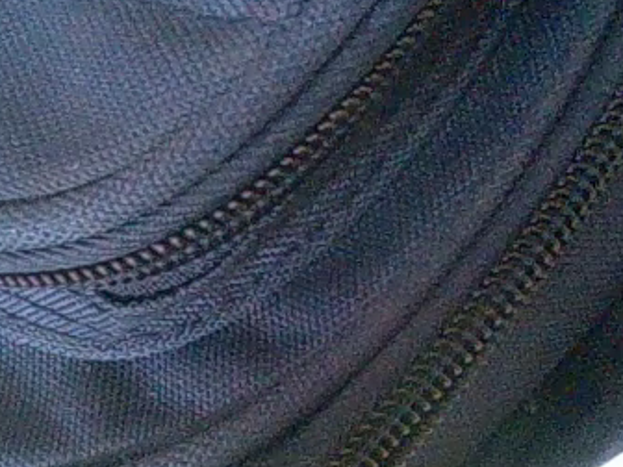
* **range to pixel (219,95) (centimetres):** 8
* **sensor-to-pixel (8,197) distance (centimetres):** 8
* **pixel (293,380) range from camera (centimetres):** 9
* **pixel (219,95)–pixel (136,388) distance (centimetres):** 4
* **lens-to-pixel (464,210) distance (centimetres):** 9
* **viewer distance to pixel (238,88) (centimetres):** 8
